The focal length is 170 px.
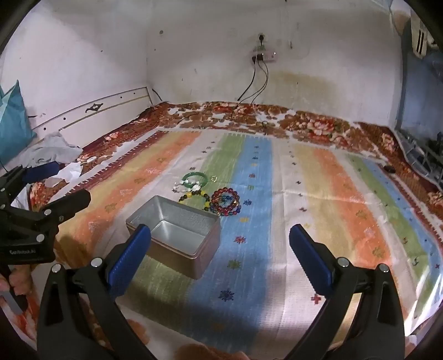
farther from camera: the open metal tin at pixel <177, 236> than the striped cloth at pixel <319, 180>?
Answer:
no
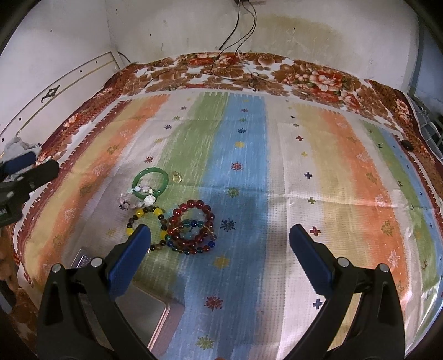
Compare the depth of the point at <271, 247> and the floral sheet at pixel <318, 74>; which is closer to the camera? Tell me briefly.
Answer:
Going with the point at <271, 247>.
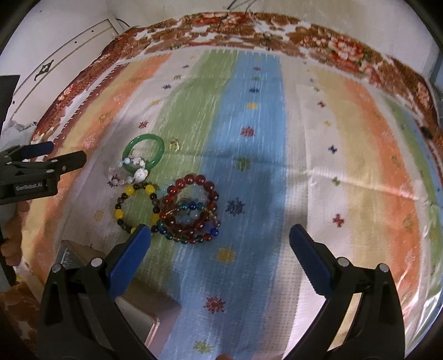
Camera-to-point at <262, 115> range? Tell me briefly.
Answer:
The camera is 26.5 cm from the point at <262, 115>.
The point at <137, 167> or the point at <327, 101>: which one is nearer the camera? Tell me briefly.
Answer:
The point at <137, 167> is closer to the camera.
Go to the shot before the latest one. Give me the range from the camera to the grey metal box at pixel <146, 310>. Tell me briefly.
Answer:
Looks like 11.5 cm.
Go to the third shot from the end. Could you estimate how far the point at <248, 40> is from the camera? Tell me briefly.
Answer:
88.0 cm, roughly.
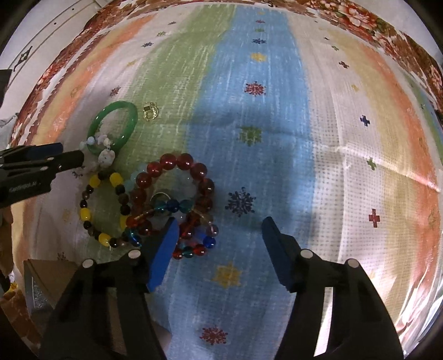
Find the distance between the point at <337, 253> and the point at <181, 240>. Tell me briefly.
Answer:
Best guess: 13.0 cm.
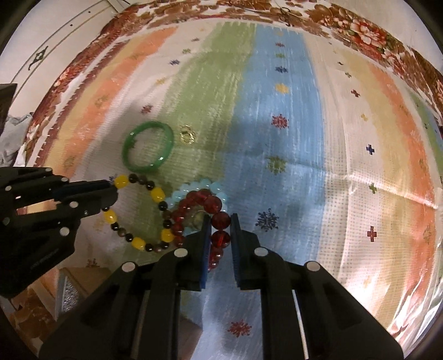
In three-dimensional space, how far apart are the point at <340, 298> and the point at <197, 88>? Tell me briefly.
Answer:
Somewhere around 26.9 cm.
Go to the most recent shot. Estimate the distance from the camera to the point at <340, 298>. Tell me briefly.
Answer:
It's 4.4 cm away.
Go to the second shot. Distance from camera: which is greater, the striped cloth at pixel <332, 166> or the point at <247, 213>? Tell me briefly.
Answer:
The striped cloth at pixel <332, 166> lies farther out.
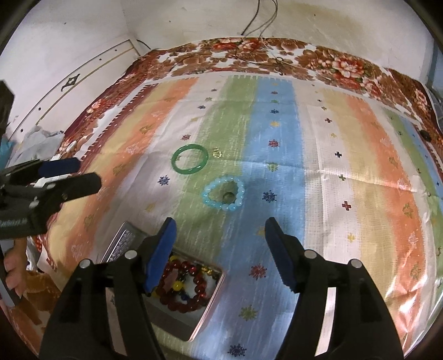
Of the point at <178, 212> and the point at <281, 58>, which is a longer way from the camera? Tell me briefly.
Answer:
The point at <281, 58> is the farther one.
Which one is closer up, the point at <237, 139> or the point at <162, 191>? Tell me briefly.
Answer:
The point at <162, 191> is nearer.
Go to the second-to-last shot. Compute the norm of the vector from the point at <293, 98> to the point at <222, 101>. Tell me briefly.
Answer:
It's about 9.9 cm.
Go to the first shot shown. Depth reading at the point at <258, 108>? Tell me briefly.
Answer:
107.7 cm, roughly.
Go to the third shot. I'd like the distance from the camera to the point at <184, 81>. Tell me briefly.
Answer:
It's about 33.8 cm away.
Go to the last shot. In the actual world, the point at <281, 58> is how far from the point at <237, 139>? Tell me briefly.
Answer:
I get 61.8 cm.
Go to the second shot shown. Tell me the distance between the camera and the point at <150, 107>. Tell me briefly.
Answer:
The depth is 51.5 cm.
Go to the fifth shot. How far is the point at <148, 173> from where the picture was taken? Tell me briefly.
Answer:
Close to 18.8 cm.
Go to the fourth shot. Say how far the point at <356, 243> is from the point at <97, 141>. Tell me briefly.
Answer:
I'd say 29.0 cm.
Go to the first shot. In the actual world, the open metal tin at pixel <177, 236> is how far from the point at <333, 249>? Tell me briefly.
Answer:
Straight line: 32.1 cm.
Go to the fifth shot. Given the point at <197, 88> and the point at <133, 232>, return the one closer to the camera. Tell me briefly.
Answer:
It's the point at <133, 232>.
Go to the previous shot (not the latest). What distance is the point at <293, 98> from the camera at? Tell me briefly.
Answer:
The camera is 20.2 cm from the point at <293, 98>.
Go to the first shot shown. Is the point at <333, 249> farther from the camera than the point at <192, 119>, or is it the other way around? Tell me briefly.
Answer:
Probably the point at <192, 119>.
